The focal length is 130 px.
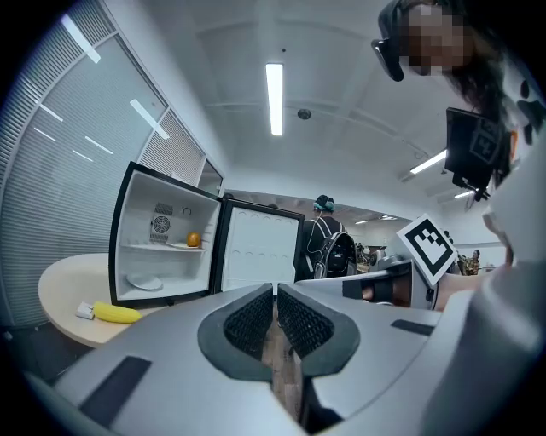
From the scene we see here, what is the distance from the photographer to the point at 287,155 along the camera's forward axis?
298.4 cm

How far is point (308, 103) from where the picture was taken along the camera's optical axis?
203.5cm

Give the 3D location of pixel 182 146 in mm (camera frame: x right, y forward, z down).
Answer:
(-1310, 1471, -1039)

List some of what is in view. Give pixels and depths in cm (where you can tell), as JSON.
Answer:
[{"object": "backpack", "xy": [328, 242]}, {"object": "banana", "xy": [115, 313]}, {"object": "orange", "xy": [194, 238], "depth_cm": 51.9}, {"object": "fridge", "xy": [162, 248], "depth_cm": 39.1}, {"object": "white plate", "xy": [144, 282]}]

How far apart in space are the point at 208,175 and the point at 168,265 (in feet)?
8.407

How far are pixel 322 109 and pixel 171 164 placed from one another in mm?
2909

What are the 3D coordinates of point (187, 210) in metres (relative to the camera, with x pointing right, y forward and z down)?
(-0.459, 0.609, -0.041)

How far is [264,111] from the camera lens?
7.091 feet

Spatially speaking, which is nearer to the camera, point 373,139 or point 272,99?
point 272,99

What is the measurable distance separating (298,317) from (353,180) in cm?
359.8

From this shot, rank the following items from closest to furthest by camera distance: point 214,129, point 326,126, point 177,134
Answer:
1. point 177,134
2. point 214,129
3. point 326,126

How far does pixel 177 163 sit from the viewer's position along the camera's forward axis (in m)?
1.480

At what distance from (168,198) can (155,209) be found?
0.257ft

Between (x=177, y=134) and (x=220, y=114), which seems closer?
(x=177, y=134)

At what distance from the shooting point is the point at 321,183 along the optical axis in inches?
114.16

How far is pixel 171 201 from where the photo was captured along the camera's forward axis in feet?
1.744

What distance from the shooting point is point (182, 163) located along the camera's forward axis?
157.9 cm

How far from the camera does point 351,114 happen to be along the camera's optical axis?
201.1cm
